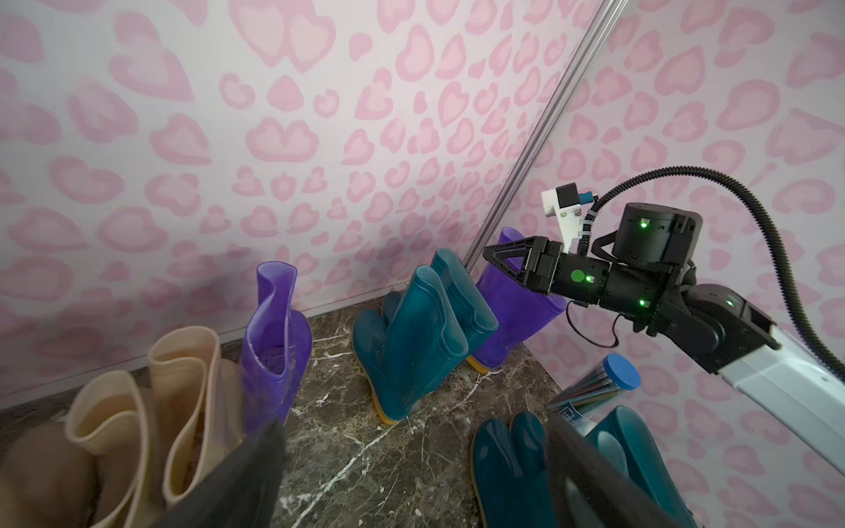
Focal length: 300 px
Would a small pan to the right move the purple rain boot at (277,339) closer to the edge of the picture? yes
Which side of the purple rain boot at (277,339) do I put my fingers on to slide it closer to the gripper, left or right, in the camera view? left
